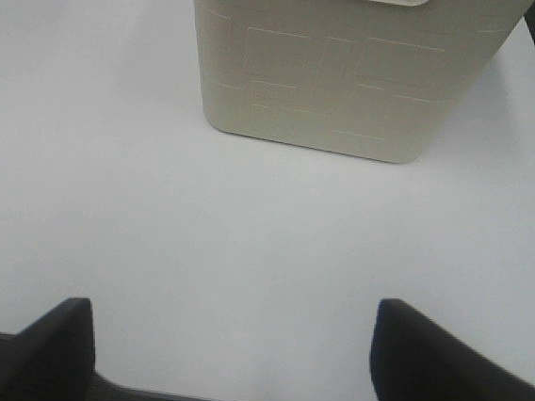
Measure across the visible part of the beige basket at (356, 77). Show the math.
Real size ≈ 22.5 cm
Edge pixels: (202, 81), (472, 81)
Size in the image = 472 - 202 = 270 px
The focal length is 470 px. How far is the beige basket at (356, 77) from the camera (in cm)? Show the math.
Depth = focal length × real size / size in the image = 470 × 22.5 / 270 = 39.2 cm
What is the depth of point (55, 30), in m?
0.570
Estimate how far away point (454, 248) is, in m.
0.427
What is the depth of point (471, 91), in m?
0.562
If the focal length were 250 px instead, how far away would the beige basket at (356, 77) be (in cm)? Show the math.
Depth = focal length × real size / size in the image = 250 × 22.5 / 270 = 20.8 cm
